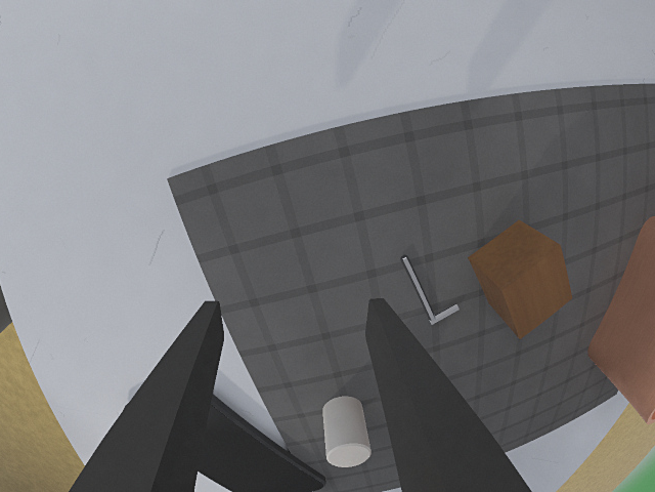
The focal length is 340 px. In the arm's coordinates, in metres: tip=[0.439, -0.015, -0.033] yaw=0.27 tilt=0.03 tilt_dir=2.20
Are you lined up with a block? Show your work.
Block: at (522, 277)
Spot straight below the gripper: (294, 265)
Error right in the image ≈ 0.097 m
Error up in the image ≈ 0.008 m, ignoring height (the point only appears below the landing spot because of the viewpoint)
Image right, in the arm's axes = (cos(yaw), sin(yaw)) = (cos(0.27), sin(0.27)) = (0.964, 0.267)
Image up, in the arm's axes = (-sin(yaw), cos(yaw)) = (-0.267, 0.964)
Move = error right · image right + error up · image up = 0.097 · (0.964, 0.267) + 0.008 · (-0.267, 0.964) = (0.091, 0.034) m
Goal = tip + move = (0.439, -0.015) + (0.091, 0.034) = (0.530, 0.019) m
Distance to move = √(0.091² + 0.034²) = 0.097 m
Lined up (within 0.02 m)? 0.097 ≥ 0.02, so no
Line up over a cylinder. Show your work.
Cylinder: at (345, 433)
Spot straight below the gripper: (294, 265)
Error right in the image ≈ 0.026 m
Error up in the image ≈ -0.086 m
Image right, in the arm's axes = (cos(yaw), sin(yaw)) = (cos(0.27), sin(0.27)) = (0.964, 0.267)
Image up, in the arm's axes = (-sin(yaw), cos(yaw)) = (-0.267, 0.964)
Move = error right · image right + error up · image up = 0.026 · (0.964, 0.267) + (-0.086) · (-0.267, 0.964) = (0.048, -0.076) m
Goal = tip + move = (0.439, -0.015) + (0.048, -0.076) = (0.487, -0.091) m
Distance to move = √(0.048² + (-0.076)²) = 0.090 m
Lined up before moving (within 0.02 m)? 0.090 ≥ 0.02, so no
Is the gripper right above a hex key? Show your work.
Hex key: at (423, 294)
Spot straight below the gripper: (294, 265)
Error right in the image ≈ 0.063 m
Error up in the image ≈ -0.015 m
Image right, in the arm's axes = (cos(yaw), sin(yaw)) = (cos(0.27), sin(0.27)) = (0.964, 0.267)
Image up, in the arm's axes = (-sin(yaw), cos(yaw)) = (-0.267, 0.964)
Move = error right · image right + error up · image up = 0.063 · (0.964, 0.267) + (-0.015) · (-0.267, 0.964) = (0.065, 0.002) m
Goal = tip + move = (0.439, -0.015) + (0.065, 0.002) = (0.504, -0.013) m
Distance to move = √(0.065² + 0.002²) = 0.065 m
Lined up (within 0.02 m)? 0.065 ≥ 0.02, so no
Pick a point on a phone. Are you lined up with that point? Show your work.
Phone: at (250, 457)
Spot straight below the gripper: (294, 265)
Error right in the image ≈ -0.032 m
Error up in the image ≈ -0.144 m
Image right, in the arm's axes = (cos(yaw), sin(yaw)) = (cos(0.27), sin(0.27)) = (0.964, 0.267)
Image up, in the arm's axes = (-sin(yaw), cos(yaw)) = (-0.267, 0.964)
Move = error right · image right + error up · image up = -0.032 · (0.964, 0.267) + (-0.144) · (-0.267, 0.964) = (0.008, -0.147) m
Goal = tip + move = (0.439, -0.015) + (0.008, -0.147) = (0.447, -0.162) m
Distance to move = √(0.008² + (-0.147)²) = 0.147 m
Lined up (within 0.02 m)? 0.147 ≥ 0.02, so no
